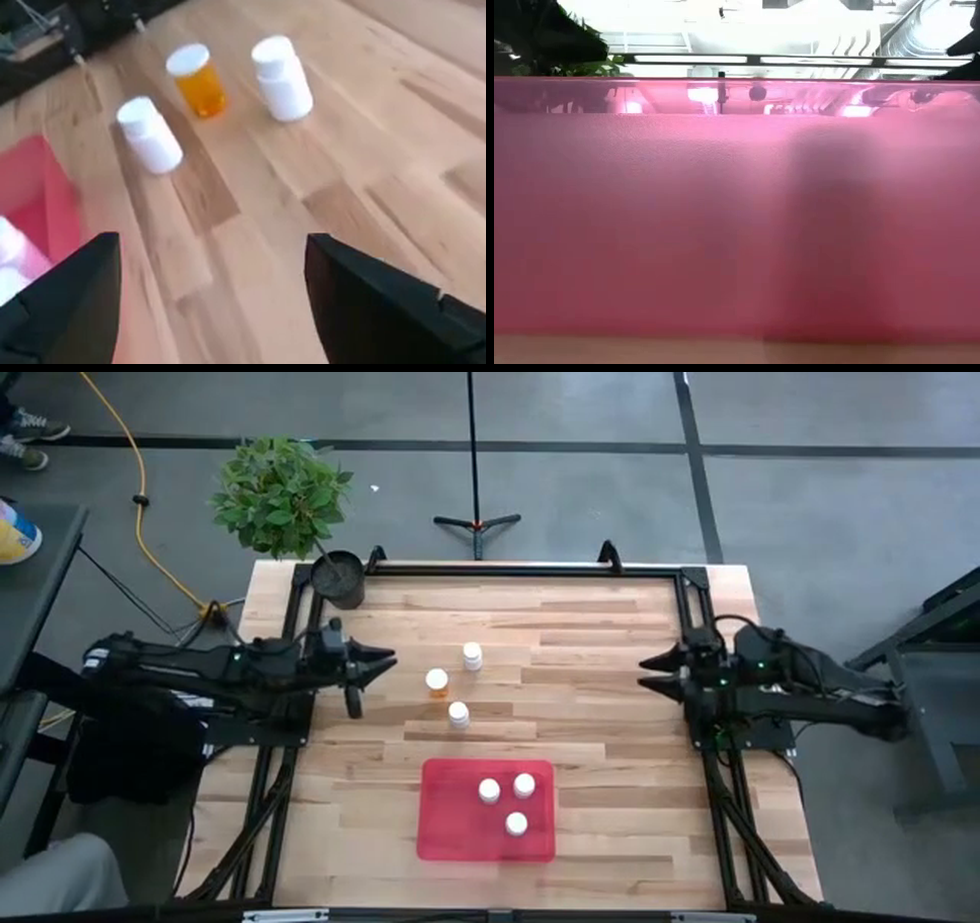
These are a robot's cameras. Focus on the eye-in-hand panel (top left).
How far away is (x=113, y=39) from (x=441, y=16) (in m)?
0.464

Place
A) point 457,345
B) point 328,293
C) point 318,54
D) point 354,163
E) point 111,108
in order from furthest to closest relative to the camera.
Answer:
1. point 111,108
2. point 318,54
3. point 354,163
4. point 328,293
5. point 457,345

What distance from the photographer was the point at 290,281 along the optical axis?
0.358 meters

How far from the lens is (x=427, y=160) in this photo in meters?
0.392

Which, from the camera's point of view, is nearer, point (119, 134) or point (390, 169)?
point (390, 169)

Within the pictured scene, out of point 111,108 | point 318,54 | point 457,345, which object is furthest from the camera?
point 111,108

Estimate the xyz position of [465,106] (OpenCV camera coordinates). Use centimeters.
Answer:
(17.2, -6.0, 41.7)

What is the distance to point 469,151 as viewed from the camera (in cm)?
38.6

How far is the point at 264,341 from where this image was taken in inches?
13.14

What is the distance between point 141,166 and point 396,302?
0.448 meters

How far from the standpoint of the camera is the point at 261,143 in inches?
18.38

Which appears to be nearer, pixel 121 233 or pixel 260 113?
pixel 121 233

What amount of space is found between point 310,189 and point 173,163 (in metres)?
0.143

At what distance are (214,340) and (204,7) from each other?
1.703 ft

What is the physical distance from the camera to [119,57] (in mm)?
700

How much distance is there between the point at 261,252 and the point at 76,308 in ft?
1.040

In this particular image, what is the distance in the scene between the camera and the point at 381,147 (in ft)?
1.362

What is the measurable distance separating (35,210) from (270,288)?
29.0 cm

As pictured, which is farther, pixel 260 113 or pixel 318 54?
pixel 318 54

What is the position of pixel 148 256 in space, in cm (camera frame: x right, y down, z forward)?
(-8.1, 6.3, 41.7)

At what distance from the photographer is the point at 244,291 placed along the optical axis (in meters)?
0.365

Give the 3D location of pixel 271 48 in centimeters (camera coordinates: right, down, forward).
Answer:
(2.3, -11.7, 43.9)

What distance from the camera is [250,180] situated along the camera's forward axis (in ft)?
1.438
